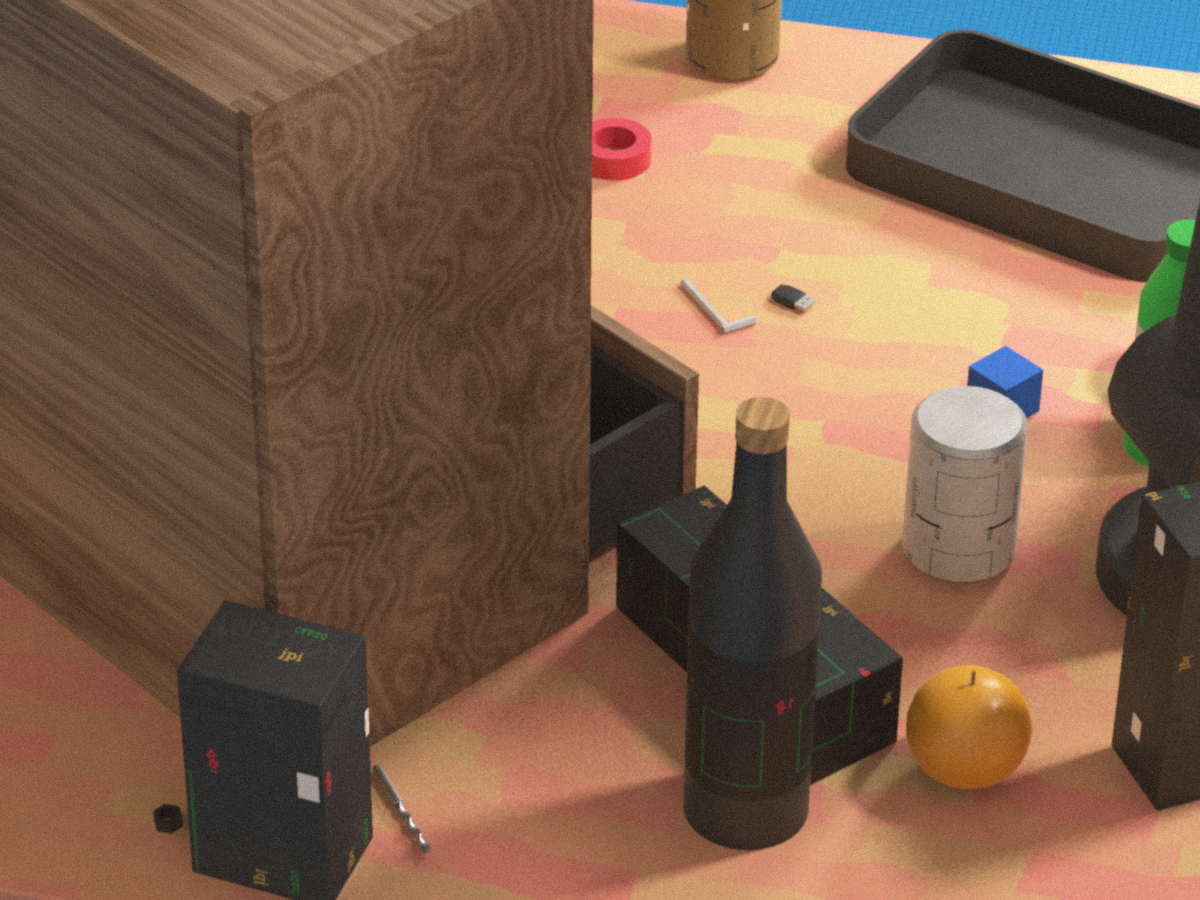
What's the depth to the nut seen at (168, 813)?
A: 2.37 m
B: 4.89 m
C: 1.15 m
D: 0.55 m
A
Let me know the depth of the tray seen at (1033, 150).
A: 1.31 m
B: 0.87 m
C: 2.93 m
D: 1.96 m
C
I'd like the distance from the camera to the spot at pixel (380, 470).
A: 1.21 m
B: 0.63 m
C: 2.30 m
D: 4.37 m
C
How far away does the spot at pixel (285, 414) sit from the point where this was shot?
A: 9.08 m
B: 18.41 m
C: 2.21 m
D: 4.48 m
C
Is the box seen at (276, 752) less than 1 m from the camera?
A: No
B: Yes
A
Need depth of the spot at pixel (702, 545) from the camera.
A: 2.26 m
B: 1.23 m
C: 0.67 m
A
